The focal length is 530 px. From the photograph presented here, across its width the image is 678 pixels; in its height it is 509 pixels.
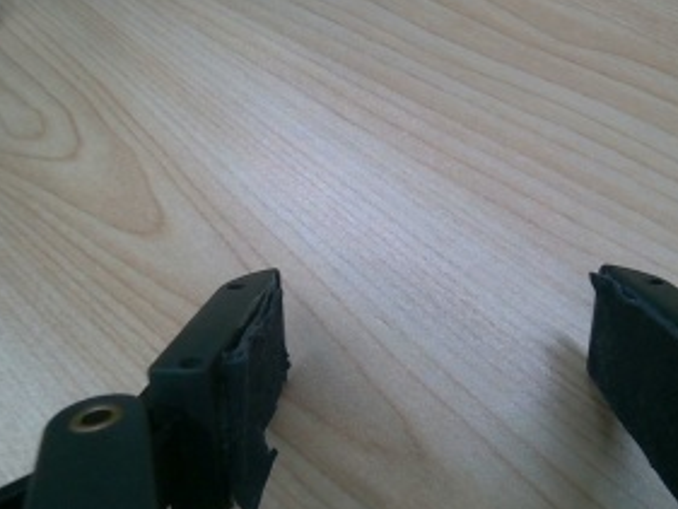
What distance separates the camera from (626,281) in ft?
0.261

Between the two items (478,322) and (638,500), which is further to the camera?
(478,322)

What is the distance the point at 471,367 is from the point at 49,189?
0.115 meters

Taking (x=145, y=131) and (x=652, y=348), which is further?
(x=145, y=131)

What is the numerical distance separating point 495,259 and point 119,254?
3.51 inches

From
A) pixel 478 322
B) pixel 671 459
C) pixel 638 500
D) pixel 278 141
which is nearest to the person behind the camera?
pixel 671 459

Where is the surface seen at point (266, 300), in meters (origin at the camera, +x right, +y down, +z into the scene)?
(-0.011, 0.007, 0.085)

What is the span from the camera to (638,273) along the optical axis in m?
0.082

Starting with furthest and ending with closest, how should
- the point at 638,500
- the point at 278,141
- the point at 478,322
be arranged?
1. the point at 278,141
2. the point at 478,322
3. the point at 638,500

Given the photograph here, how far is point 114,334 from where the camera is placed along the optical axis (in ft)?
0.392

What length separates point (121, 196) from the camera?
140 millimetres

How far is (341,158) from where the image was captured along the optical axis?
0.462ft

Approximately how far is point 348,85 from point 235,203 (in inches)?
2.00

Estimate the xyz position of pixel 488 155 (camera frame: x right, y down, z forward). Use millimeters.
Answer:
(40, -26, 137)

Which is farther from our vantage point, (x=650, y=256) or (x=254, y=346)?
(x=650, y=256)

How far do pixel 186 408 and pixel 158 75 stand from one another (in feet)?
0.416

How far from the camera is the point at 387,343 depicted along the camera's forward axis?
4.39 inches

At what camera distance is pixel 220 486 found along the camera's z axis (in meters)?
0.067

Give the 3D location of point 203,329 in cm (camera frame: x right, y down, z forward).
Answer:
(-1.8, 1.0, 7.5)

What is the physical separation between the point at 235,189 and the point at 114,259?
3.3 centimetres

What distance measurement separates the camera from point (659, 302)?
0.071 metres

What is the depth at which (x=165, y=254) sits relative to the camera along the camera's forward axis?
12.9 centimetres

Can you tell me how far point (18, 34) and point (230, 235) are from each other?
11.1 cm
